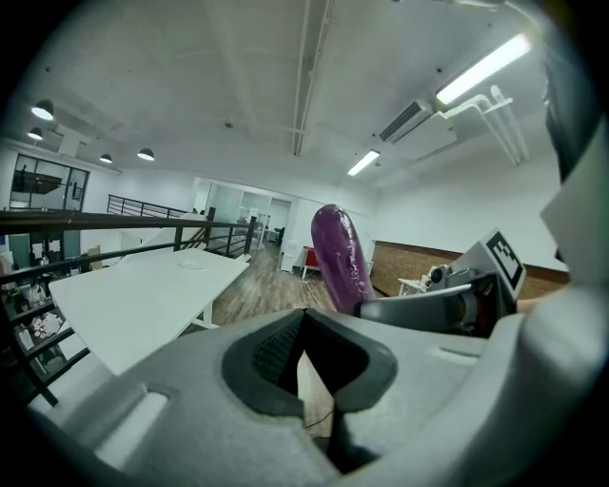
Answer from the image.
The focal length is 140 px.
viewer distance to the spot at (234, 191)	5.54 m
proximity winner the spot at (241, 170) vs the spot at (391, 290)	the spot at (391, 290)
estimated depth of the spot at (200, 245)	3.84 m
